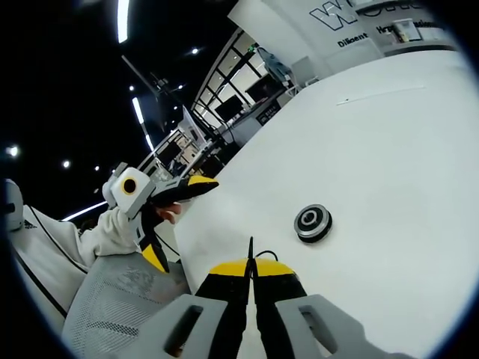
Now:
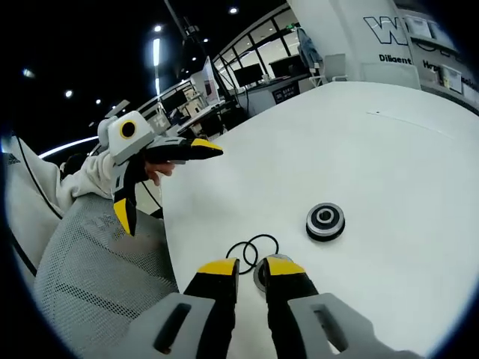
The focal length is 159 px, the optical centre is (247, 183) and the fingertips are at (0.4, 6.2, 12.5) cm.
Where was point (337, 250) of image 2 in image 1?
[327, 248]
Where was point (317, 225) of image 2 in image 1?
[304, 228]
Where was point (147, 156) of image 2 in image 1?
[155, 203]
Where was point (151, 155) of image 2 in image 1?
[157, 201]
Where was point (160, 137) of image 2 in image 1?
[160, 182]
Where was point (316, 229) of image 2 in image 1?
[303, 232]
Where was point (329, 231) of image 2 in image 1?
[315, 231]
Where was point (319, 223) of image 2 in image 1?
[305, 225]
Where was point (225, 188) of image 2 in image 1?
[228, 217]
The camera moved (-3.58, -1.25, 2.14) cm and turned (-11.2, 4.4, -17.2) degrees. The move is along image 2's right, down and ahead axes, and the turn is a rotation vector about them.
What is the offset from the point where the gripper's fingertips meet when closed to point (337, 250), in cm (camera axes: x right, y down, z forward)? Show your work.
Match in image 1: (327, 248)
Lens distortion: too large to triangulate
Estimated depth: about 13.1 cm
Right of the camera: about 9.1 cm
Down from the camera: about 6.7 cm
From the fingertips = (right, down, depth) - fingertips = (9.1, 6.7, 13.1) - (0.4, 6.2, 12.5) = (8.7, 0.5, 0.6) cm
Would closing now pinch that exact spot? no
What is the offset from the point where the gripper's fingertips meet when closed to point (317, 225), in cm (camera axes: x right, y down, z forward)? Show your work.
Match in image 1: (304, 228)
Lens distortion: too large to triangulate
Estimated depth: about 14.6 cm
Right of the camera: about 7.2 cm
Down from the camera: about 4.2 cm
From the fingertips = (right, down, depth) - fingertips = (7.2, 4.2, 14.6) - (0.4, 6.2, 12.5) = (6.8, -2.0, 2.1) cm
Would closing now pinch that exact spot? no
